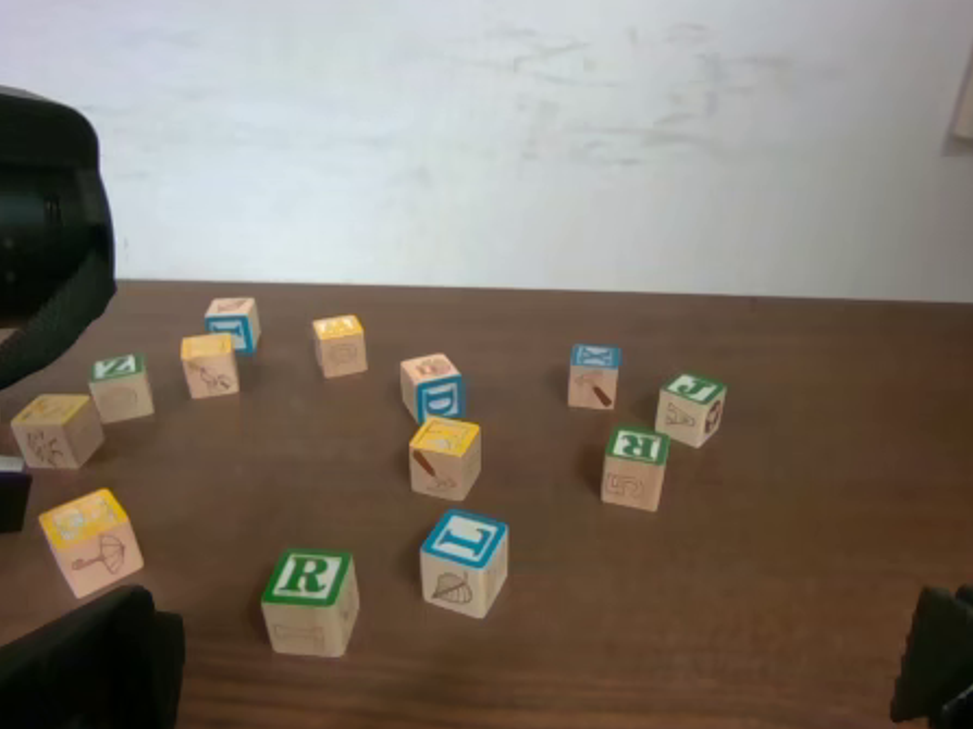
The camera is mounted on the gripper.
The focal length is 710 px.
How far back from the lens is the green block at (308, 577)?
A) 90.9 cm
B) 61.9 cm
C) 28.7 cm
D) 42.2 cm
C)
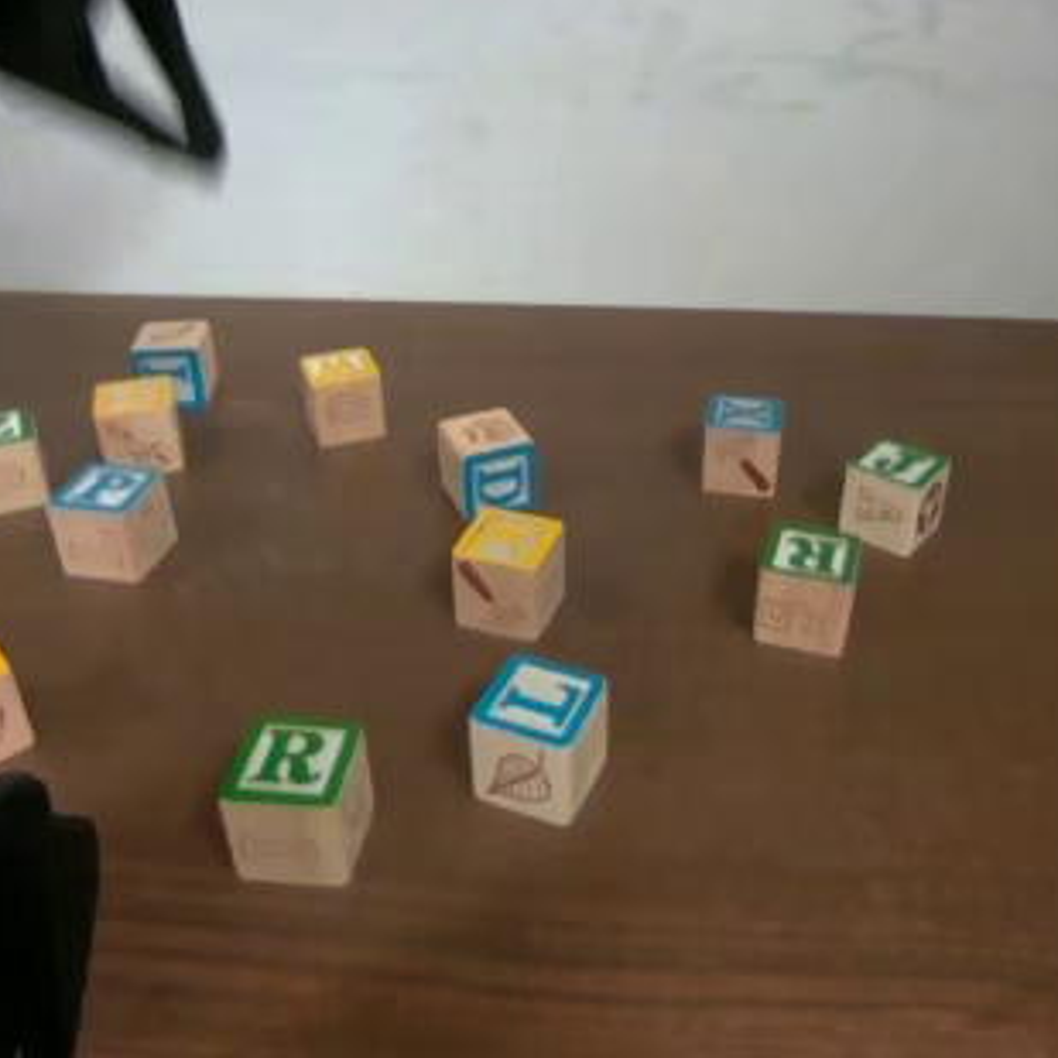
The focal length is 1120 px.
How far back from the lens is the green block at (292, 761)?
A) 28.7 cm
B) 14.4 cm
A)
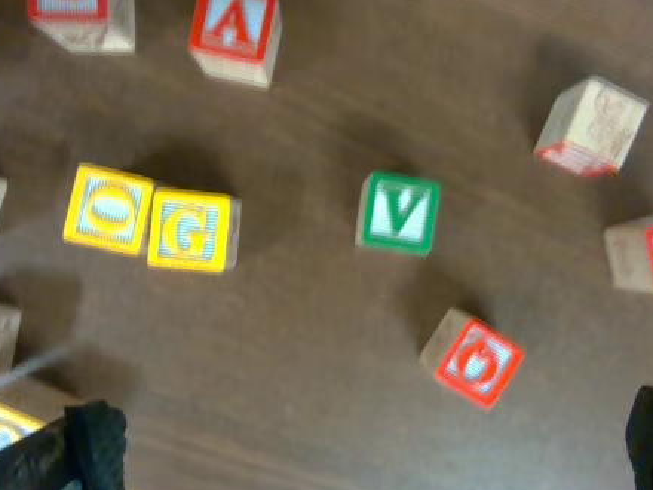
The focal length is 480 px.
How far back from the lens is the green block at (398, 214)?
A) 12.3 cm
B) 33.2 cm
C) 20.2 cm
C)
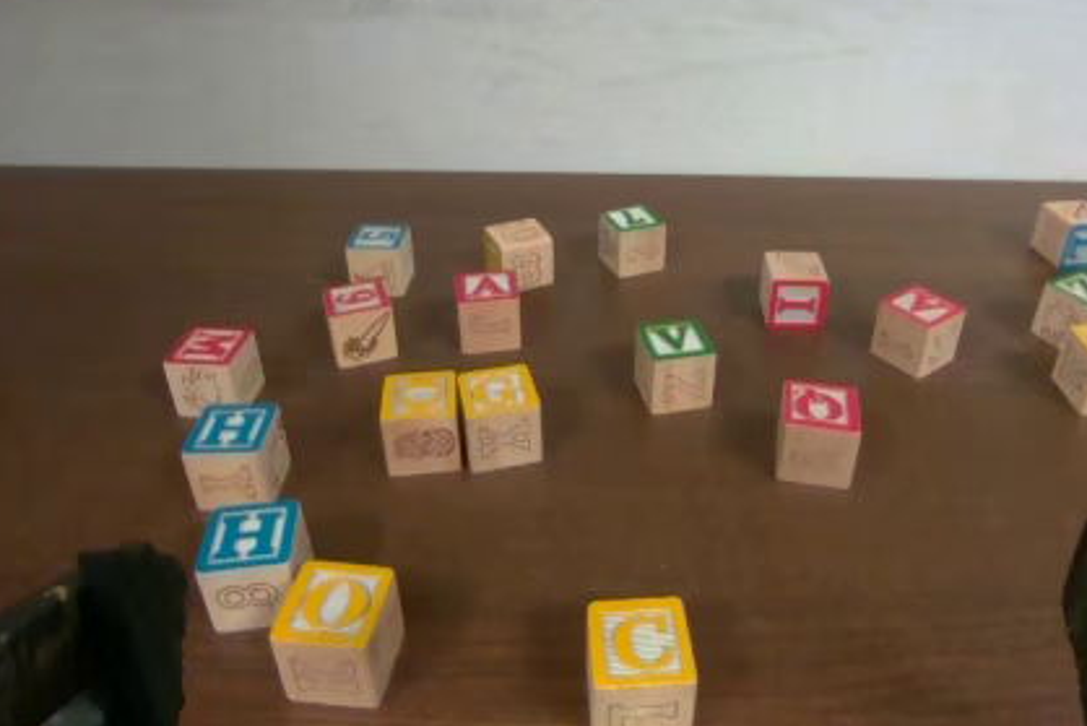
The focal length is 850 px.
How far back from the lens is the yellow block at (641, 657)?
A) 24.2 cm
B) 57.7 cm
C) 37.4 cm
A)
